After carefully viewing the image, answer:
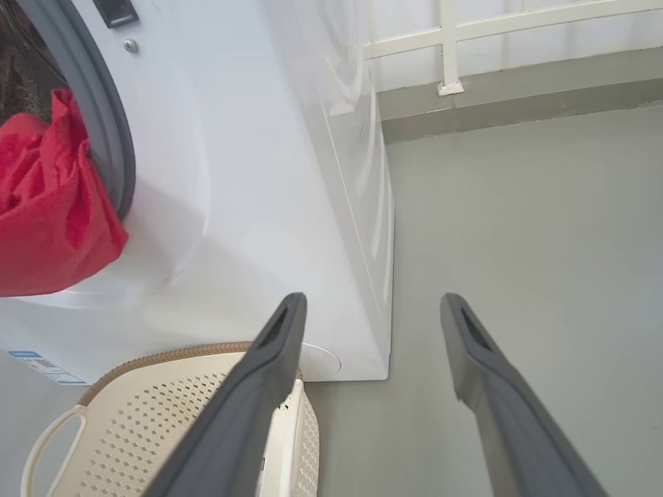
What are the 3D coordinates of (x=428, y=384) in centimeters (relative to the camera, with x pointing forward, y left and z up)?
(46.3, -13.9, -19.4)

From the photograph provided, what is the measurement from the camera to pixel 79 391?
63.4cm

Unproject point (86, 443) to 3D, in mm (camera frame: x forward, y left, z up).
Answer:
(408, 295, -235)

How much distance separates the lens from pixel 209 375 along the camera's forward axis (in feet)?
1.508

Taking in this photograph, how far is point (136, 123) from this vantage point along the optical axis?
273 millimetres

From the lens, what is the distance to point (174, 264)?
14.36 inches

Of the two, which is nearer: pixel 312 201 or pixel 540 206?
pixel 312 201

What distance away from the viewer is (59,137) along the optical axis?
0.995ft

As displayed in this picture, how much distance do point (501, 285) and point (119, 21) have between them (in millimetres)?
570

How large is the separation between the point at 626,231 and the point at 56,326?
2.984ft

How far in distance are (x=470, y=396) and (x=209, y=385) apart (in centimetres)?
47.2

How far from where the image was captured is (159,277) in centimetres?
38.2

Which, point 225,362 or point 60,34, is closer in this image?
point 60,34

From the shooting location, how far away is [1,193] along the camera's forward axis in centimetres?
30.2

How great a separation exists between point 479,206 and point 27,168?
71.7 centimetres

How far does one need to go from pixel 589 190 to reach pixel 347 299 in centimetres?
63.9

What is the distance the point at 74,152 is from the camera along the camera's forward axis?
30.7 centimetres

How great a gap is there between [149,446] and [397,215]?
24.51 inches

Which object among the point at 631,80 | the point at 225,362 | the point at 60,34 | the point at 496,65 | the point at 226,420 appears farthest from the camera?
the point at 496,65

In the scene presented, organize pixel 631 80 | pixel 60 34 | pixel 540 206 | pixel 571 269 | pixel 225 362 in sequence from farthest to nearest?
pixel 631 80, pixel 540 206, pixel 571 269, pixel 225 362, pixel 60 34

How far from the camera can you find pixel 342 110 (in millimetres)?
346

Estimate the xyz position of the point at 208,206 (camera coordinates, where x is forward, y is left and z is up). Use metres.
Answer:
(0.289, 0.099, 0.034)

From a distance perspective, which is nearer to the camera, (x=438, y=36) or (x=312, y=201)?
(x=312, y=201)
